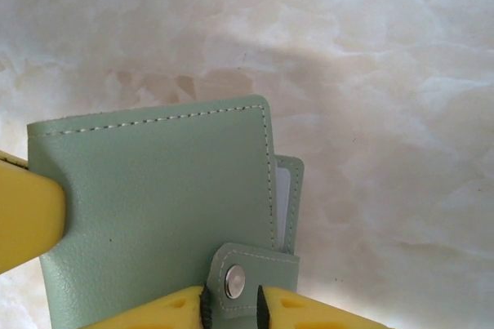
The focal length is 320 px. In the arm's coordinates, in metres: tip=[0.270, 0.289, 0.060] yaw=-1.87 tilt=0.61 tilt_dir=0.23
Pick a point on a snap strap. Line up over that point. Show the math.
Snap strap: pixel (253, 268)
Where the gripper would land: (235, 302)
Offset right in the image ≈ 0.004 m
Offset up in the image ≈ 0.008 m
Image right, in the arm's axes = (cos(yaw), sin(yaw)) = (cos(-1.87), sin(-1.87)) = (-0.295, -0.956)
Image up, in the arm's axes = (-sin(yaw), cos(yaw)) = (0.956, -0.295)
Move = offset right × image right + offset up × image up = 0.004 × (-0.295, -0.956) + 0.008 × (0.956, -0.295) = (0.006, -0.006) m
New position = tip + move = (0.270, 0.289) + (0.006, -0.006) = (0.276, 0.283) m
Distance to move = √(0.006² + (-0.006)²) = 0.008 m
Lined up already (within 0.02 m)? 0.008 < 0.02, so yes
